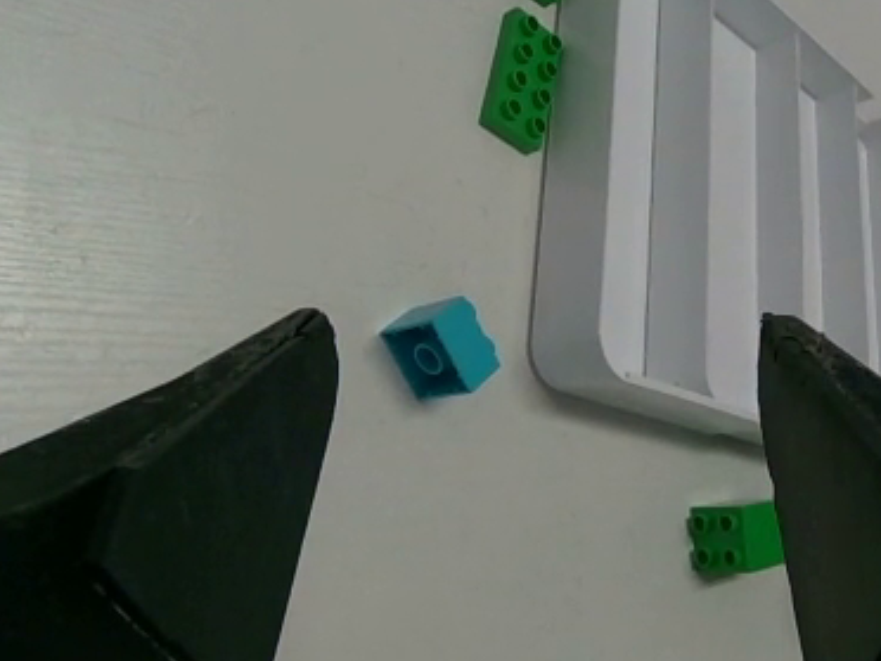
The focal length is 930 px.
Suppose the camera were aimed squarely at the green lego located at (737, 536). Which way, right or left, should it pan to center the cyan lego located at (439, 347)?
left
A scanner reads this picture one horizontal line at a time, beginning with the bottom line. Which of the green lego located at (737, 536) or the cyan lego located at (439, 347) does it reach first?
the green lego
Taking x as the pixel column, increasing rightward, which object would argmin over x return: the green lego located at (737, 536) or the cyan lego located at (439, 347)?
the cyan lego
